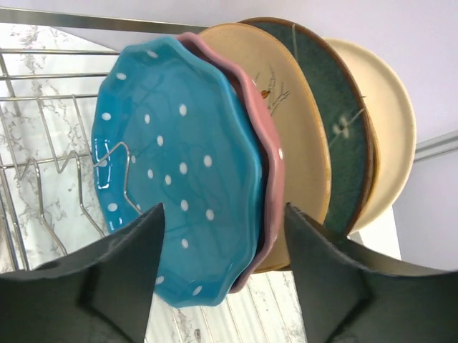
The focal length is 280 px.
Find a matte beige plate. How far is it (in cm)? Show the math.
Position in the image: (242, 43)
Endpoints: (235, 23), (328, 203)
Apparent span = √((328 - 235)² + (203 - 23)²) = 203 px
Actual span ≈ 13.8 cm
Distance from the camera = focal length · actual span / apparent span = 280 · 13.8 / 203 = 19.0 cm
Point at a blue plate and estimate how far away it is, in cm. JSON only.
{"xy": [167, 105], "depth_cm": 18.8}
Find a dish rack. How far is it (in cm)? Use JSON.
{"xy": [39, 230], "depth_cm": 25.2}
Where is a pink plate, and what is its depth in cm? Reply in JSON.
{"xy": [245, 88], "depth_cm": 14.6}
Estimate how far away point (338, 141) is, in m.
0.180
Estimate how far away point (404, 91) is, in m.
0.233
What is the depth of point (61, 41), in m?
0.310
